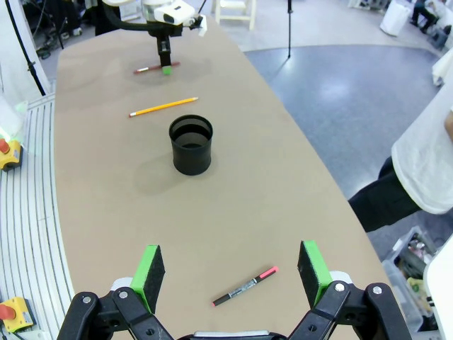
Work out how long the pen holder at (191, 131) is.
(a) 12.3 centimetres
(b) 24.2 centimetres
(c) 93.4 centimetres
(d) 47.6 centimetres
(a) 12.3 centimetres

From this photo, how wide is the pen holder at (191, 131)?
(a) 5.0 centimetres
(b) 7.1 centimetres
(b) 7.1 centimetres

Which one is more distant from the lens: the pencil at (194, 98) or the pen holder at (191, 131)?
(a) the pen holder
(b) the pencil
(b) the pencil

